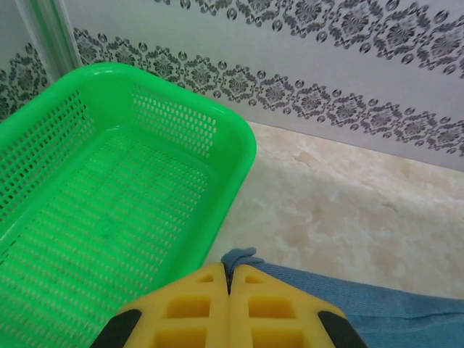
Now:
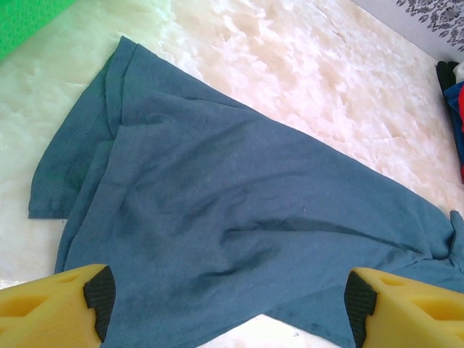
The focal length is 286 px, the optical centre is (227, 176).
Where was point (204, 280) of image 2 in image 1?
out of view
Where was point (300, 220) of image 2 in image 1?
out of view
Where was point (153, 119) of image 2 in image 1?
out of view
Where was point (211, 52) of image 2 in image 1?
hidden
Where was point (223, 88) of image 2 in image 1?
hidden
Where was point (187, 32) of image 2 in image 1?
hidden
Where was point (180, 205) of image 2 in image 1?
out of view
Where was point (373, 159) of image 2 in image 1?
out of view
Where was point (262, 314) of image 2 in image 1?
out of view
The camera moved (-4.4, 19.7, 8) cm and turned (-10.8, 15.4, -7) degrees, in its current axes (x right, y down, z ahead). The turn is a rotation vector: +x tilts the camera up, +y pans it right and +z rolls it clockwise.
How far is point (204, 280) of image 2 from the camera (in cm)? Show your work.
In image 1: out of view, so can't triangulate
Estimated depth ≈ 21.5 cm
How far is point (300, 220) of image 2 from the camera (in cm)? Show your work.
In image 1: out of view, so can't triangulate
Estimated depth ≈ 27.3 cm
